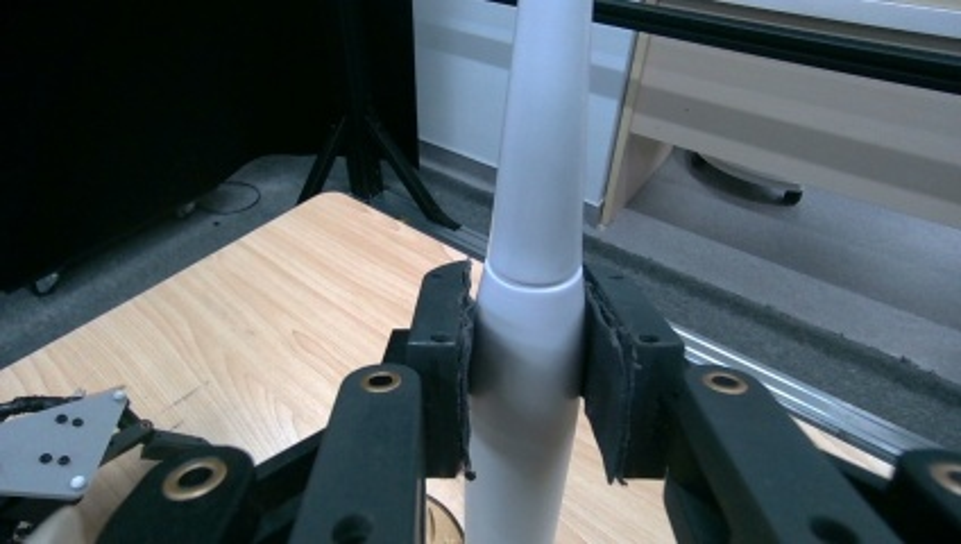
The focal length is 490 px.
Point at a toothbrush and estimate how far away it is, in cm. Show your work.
Location: (533, 248)
Edges: (483, 269), (580, 275)
Size in the image = √((580 − 483)² + (275 − 269)²) = 97 px
True size ≈ 1.7 cm
Depth = focal length × true size / size in the image = 490 × 1.7 / 97 = 8.6 cm
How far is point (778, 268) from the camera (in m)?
1.381
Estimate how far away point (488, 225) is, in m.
1.544
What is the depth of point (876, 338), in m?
1.197
